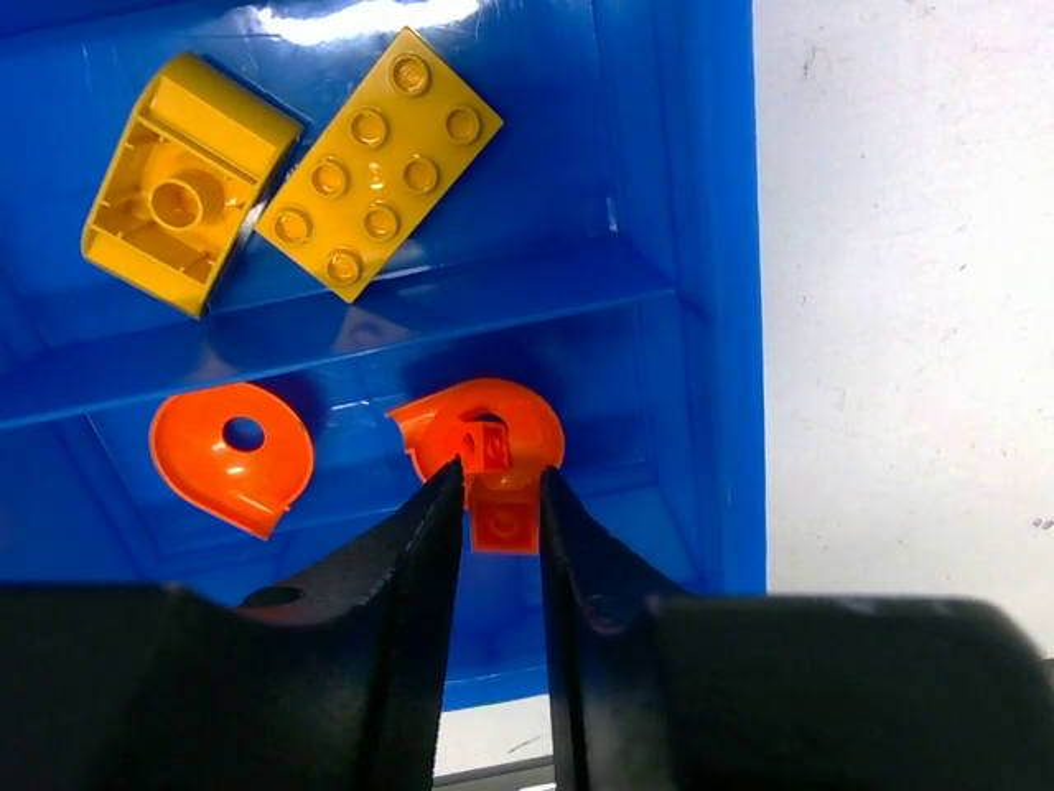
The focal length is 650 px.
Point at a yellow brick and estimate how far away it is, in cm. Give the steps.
Location: (412, 127)
Edges: (302, 265), (455, 73)
Span in the image = √((455 - 302)² + (265 - 73)²) = 246 px
Real span ≈ 6.3 cm
Distance from the camera = focal length · real span / span in the image = 650 · 6.3 / 246 = 16.6 cm
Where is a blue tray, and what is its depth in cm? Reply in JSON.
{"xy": [583, 271], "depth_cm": 16.8}
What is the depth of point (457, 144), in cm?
16.1
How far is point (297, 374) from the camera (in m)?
0.207
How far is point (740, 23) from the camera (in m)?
0.100
